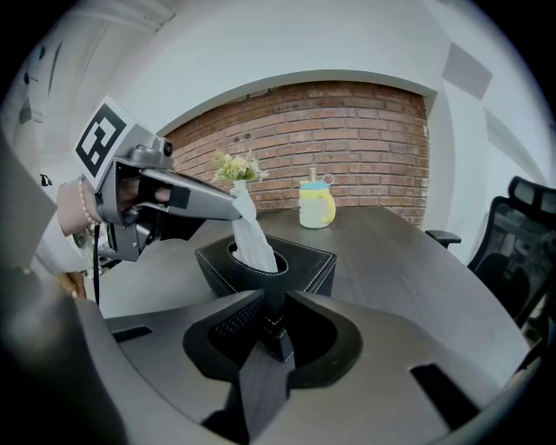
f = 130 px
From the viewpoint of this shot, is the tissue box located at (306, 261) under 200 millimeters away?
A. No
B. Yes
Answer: B.
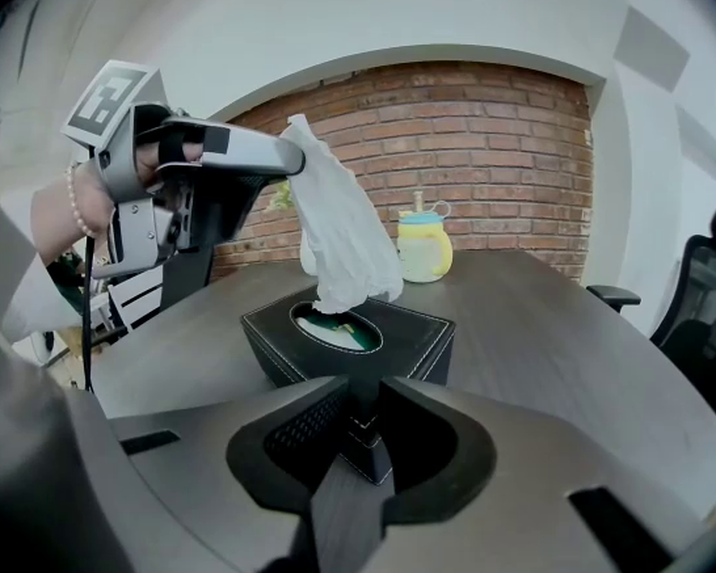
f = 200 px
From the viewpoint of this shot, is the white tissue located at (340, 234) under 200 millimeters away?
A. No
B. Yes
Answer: B.
